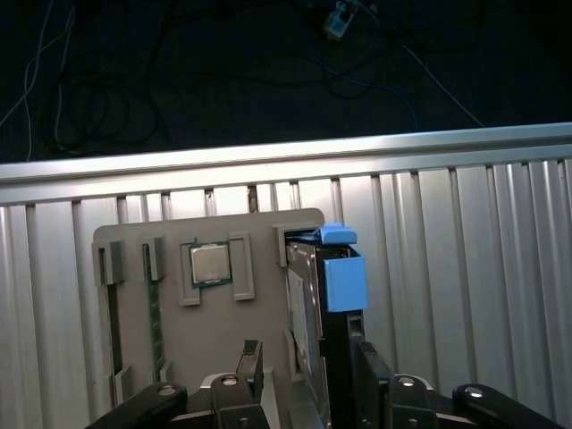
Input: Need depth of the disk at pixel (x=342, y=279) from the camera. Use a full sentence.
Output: In this image, the depth of the disk at pixel (x=342, y=279) is roughly 17.4 cm.
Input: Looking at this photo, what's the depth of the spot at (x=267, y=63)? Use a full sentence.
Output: Relative to the camera, the spot at (x=267, y=63) sits at a depth of 117.9 cm.
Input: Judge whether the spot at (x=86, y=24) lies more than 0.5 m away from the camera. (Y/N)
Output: Y.
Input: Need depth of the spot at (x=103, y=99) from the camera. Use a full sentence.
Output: From where the picture was taken, the spot at (x=103, y=99) is about 112.8 cm away.
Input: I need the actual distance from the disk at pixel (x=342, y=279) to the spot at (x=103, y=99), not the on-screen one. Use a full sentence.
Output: The disk at pixel (x=342, y=279) and the spot at (x=103, y=99) sit about 120.9 cm from each other.
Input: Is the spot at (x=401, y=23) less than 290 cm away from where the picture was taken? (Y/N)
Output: Y.
